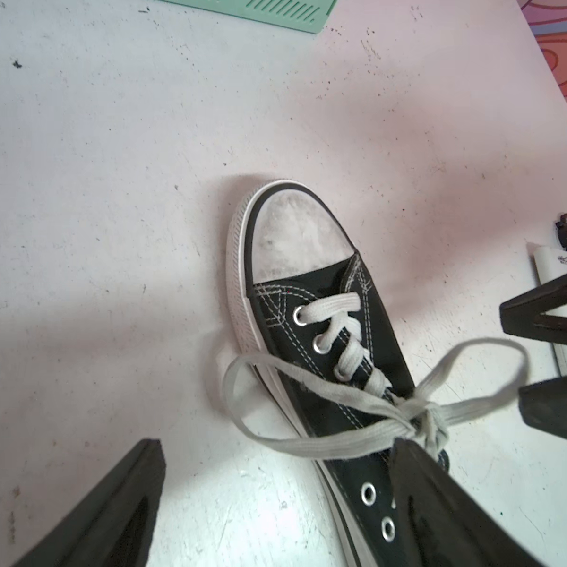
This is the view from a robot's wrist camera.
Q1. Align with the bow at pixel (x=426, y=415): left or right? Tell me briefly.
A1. right

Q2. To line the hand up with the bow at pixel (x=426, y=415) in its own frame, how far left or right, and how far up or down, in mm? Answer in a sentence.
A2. The gripper should go 71 millimeters to the right and 32 millimeters down.

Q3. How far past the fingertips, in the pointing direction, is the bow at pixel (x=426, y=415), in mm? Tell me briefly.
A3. Roughly 43 millimeters ahead of the tips.

